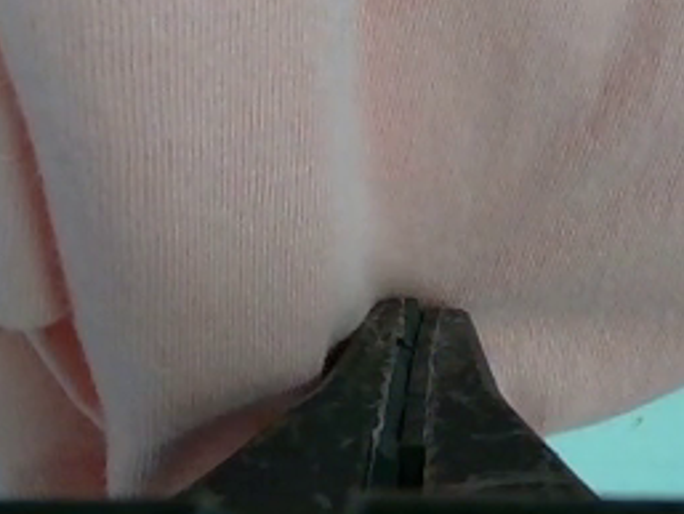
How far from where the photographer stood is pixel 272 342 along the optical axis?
0.373 ft

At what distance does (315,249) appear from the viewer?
0.11m

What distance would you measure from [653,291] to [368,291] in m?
0.05

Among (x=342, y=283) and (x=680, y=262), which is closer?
(x=342, y=283)

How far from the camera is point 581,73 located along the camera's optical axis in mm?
129

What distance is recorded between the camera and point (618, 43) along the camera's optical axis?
0.13m

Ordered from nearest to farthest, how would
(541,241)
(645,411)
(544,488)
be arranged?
(544,488) → (541,241) → (645,411)

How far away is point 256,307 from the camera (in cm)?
11.0

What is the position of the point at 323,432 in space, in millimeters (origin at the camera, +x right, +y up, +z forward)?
(-1, -16, 98)

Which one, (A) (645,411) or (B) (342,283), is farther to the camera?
(A) (645,411)

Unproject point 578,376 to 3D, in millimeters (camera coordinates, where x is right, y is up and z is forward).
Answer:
(36, -18, 155)

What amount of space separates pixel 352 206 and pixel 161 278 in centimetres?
2.3

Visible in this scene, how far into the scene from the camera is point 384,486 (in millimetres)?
87

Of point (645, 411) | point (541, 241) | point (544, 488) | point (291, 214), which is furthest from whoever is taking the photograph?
point (645, 411)

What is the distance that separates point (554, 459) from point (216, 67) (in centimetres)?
4.6

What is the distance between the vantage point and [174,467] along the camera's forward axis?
0.12 meters

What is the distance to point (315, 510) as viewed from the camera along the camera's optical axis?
0.08 meters

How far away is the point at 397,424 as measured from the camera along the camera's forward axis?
100mm

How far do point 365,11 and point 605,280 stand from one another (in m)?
0.06

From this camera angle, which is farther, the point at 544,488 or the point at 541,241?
the point at 541,241

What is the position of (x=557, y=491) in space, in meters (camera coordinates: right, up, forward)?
(0.017, -0.018, 0.081)
